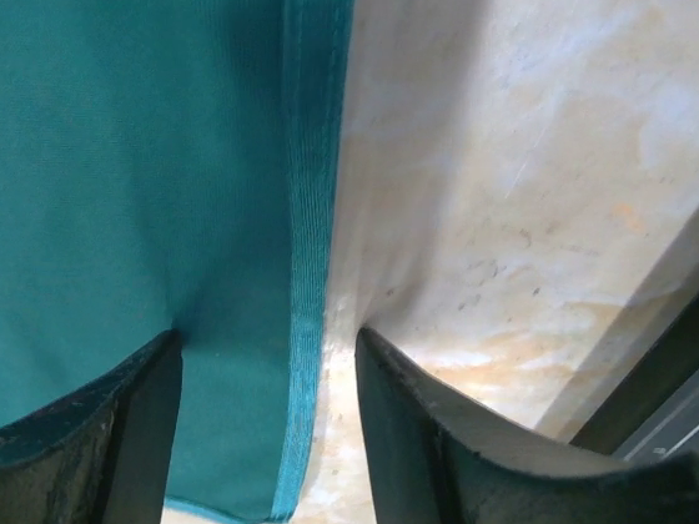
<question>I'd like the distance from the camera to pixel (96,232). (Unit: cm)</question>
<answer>12</answer>
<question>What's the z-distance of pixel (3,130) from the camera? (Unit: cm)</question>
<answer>10</answer>
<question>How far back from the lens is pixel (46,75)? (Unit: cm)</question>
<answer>9</answer>
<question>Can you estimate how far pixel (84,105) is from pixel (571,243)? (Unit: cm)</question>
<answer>11</answer>
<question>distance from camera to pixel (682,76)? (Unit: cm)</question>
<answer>10</answer>
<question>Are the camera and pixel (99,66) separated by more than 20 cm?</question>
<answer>nope</answer>
